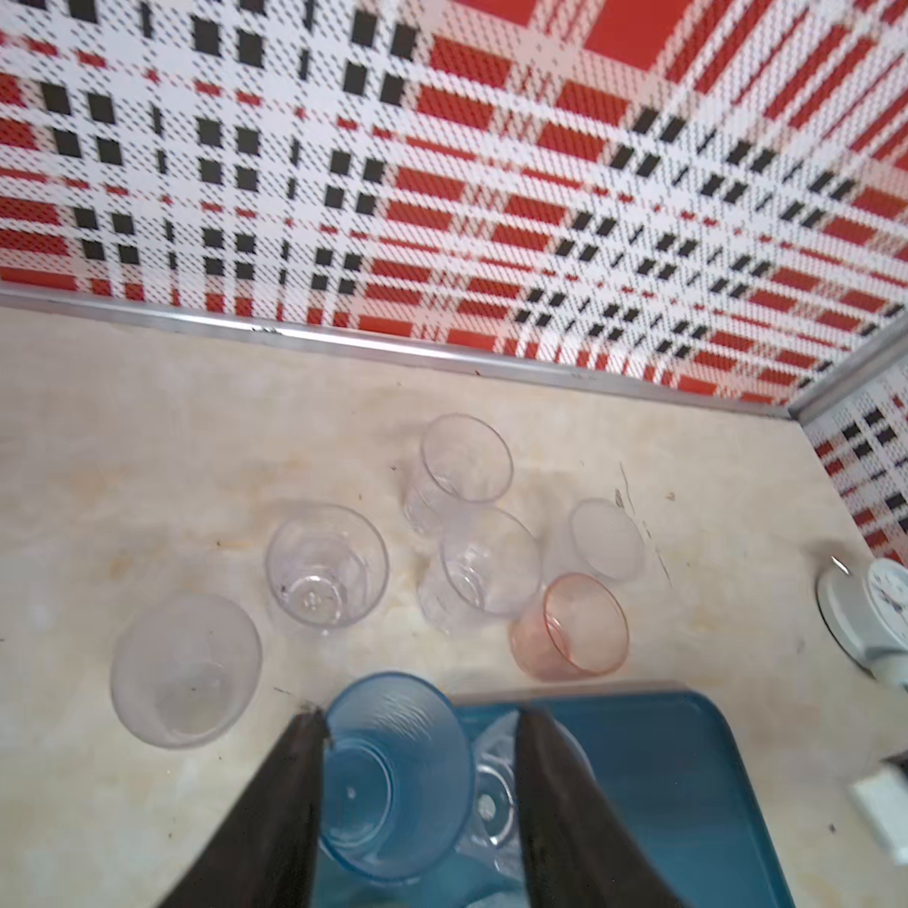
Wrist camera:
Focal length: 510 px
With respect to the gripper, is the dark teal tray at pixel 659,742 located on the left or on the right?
right
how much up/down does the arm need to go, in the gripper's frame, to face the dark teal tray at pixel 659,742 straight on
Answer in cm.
down by 32.6
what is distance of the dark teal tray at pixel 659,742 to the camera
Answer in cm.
44.4
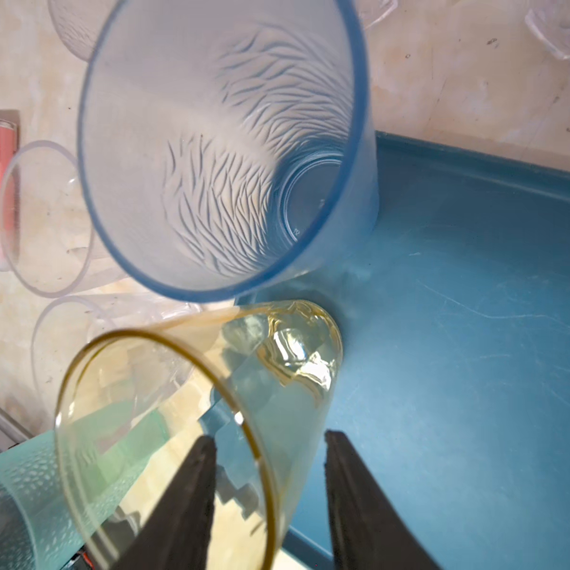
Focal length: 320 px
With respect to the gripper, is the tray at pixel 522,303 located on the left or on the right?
right
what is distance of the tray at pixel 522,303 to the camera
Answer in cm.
17.2
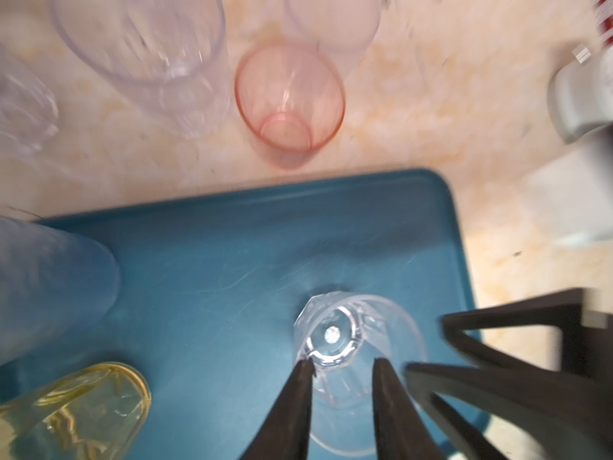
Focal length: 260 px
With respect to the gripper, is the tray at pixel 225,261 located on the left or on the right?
left
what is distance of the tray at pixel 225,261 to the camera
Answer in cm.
22.2
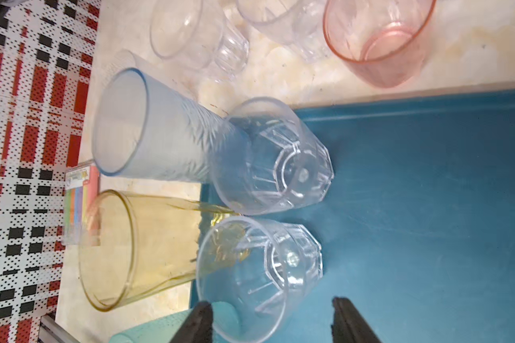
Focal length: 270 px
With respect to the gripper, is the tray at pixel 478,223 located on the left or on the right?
right
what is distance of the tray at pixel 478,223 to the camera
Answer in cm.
20.0
